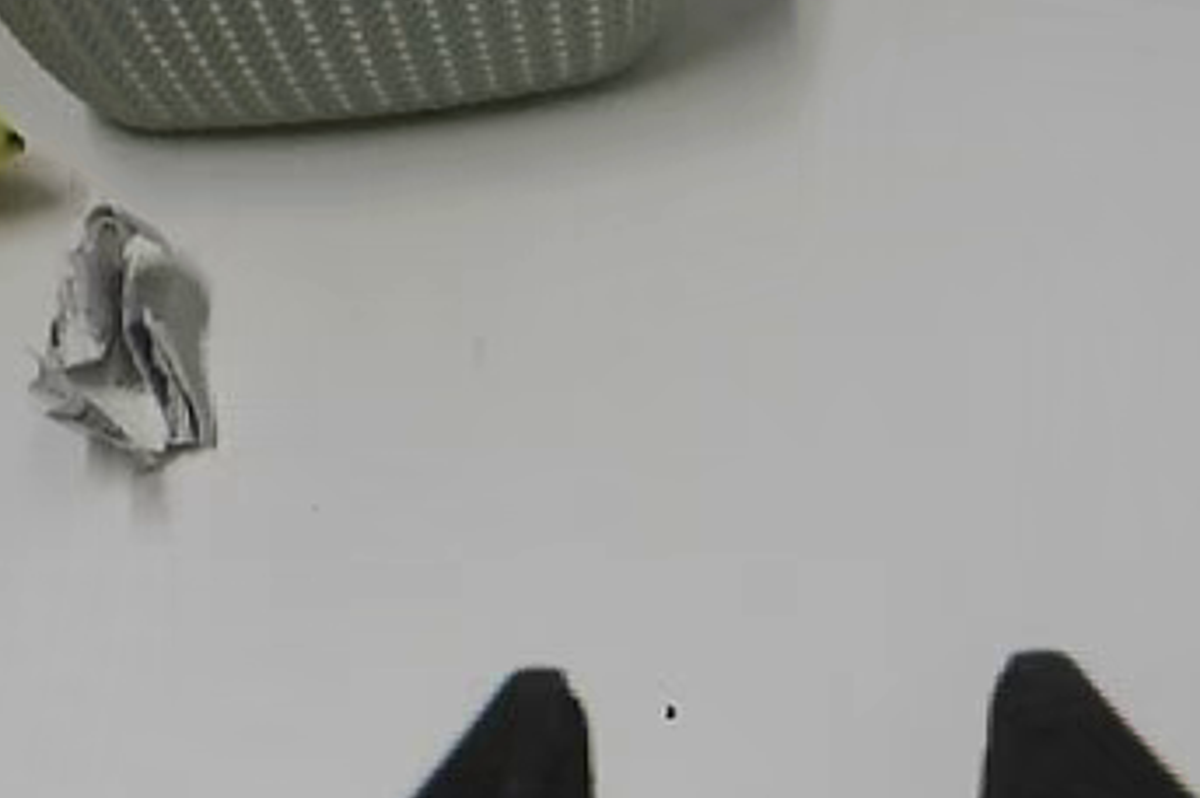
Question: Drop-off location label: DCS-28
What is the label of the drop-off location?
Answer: DCS-28

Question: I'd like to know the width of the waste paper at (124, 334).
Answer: I'd estimate 0.041 m.

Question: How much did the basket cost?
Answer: Can't tell from the photo.

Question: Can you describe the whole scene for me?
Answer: A pale, mostly empty surface has a grey-green basket with a woven-looking texture at the top and a crumpled silvery-white piece of material on the left. A bit of something yellow-green with a dark tip peeks in at the left edge. Two dark gripper fingers reach in from the bottom.

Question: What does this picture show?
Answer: It shows a robot gripper's view of a pale surface with a textured grey-green basket and a crumpled silvery-white item on it.

